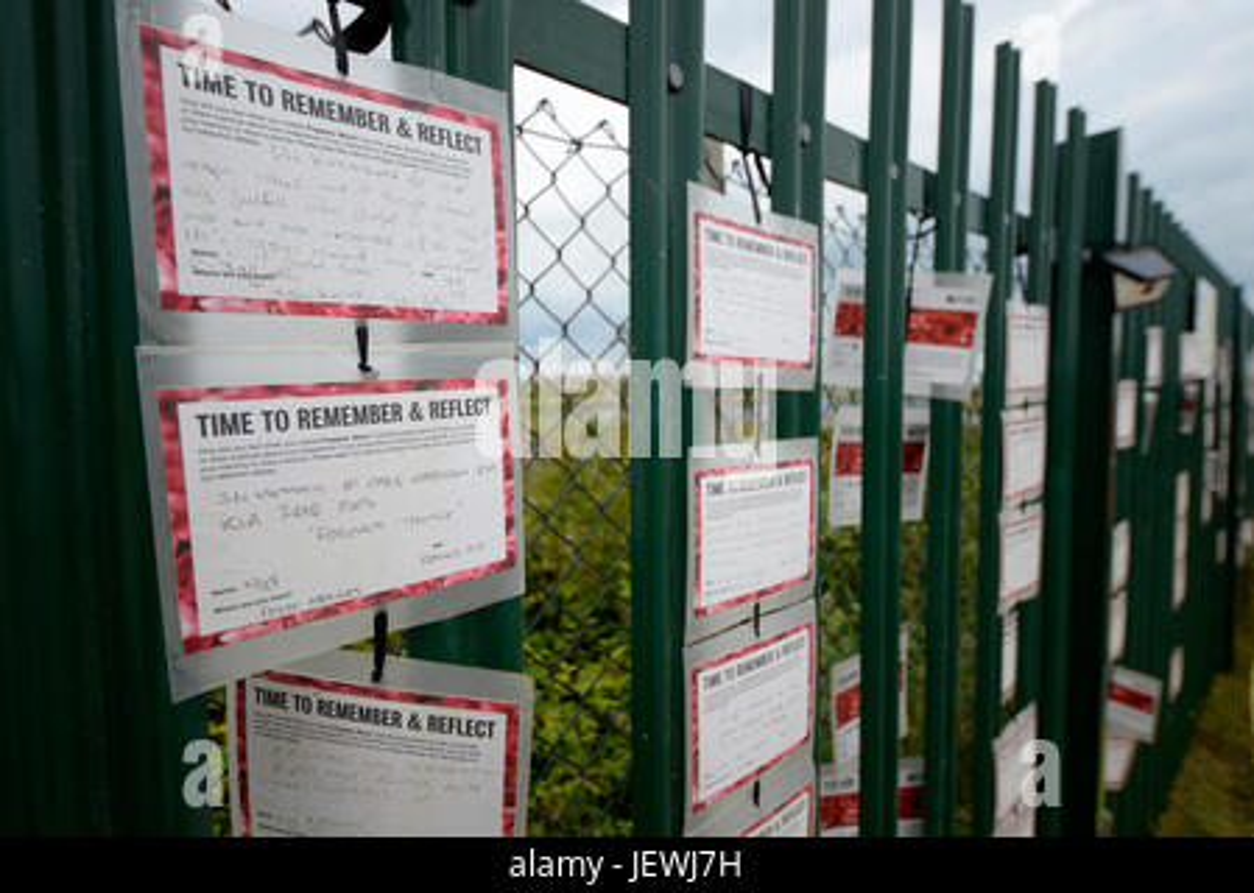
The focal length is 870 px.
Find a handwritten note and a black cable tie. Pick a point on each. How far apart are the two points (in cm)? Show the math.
Handwritten note: at (322, 196), depth ≈ 46.9 cm
Black cable tie: at (744, 143), depth ≈ 71.9 cm
Gap across the image ≈ 28.7 cm
Depth gap = 71.9 − 46.9 = 25.0 cm
Distance = √(gap across the image² + depth gap²) = √(28.7² + 25.0²) = 38.1 cm
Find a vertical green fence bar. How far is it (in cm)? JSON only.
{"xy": [995, 425], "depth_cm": 111.9}
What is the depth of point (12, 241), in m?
0.411
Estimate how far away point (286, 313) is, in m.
0.461
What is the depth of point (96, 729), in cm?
44.4
